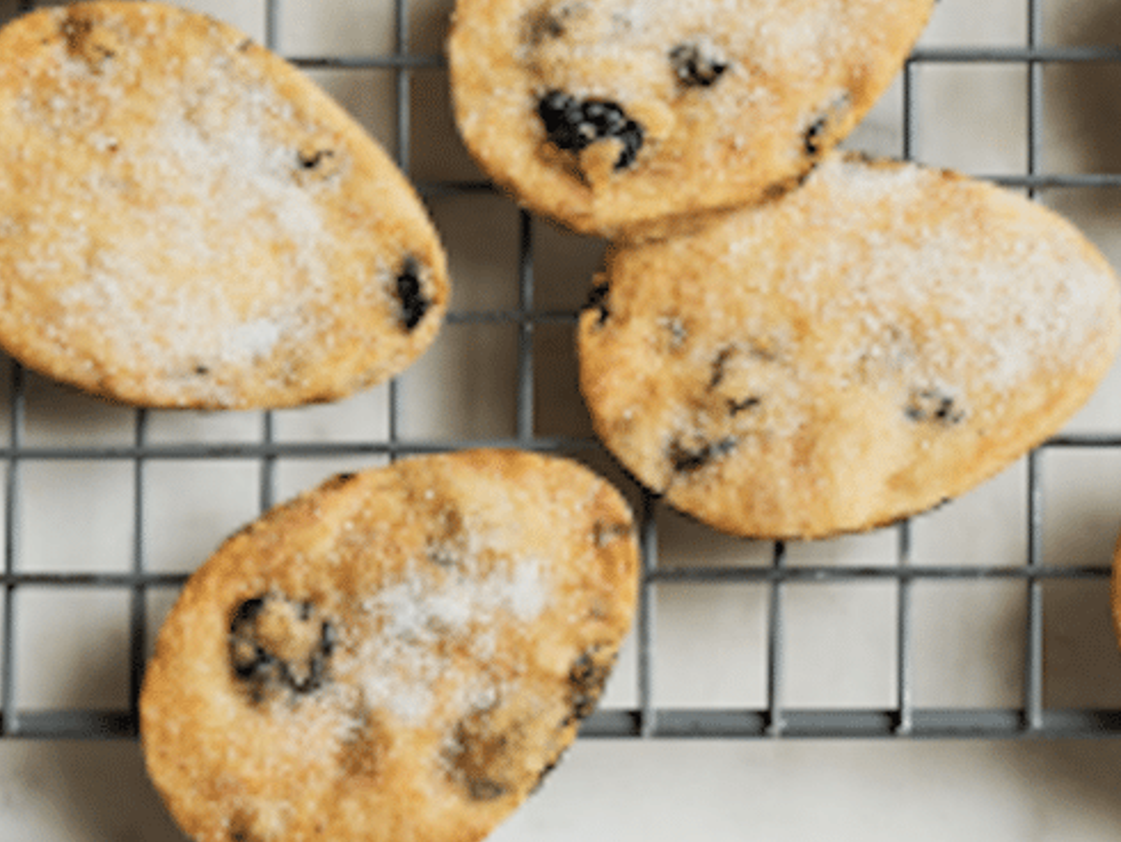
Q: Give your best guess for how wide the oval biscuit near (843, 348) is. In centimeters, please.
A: 4.8
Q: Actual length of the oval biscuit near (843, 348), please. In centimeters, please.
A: 7.1
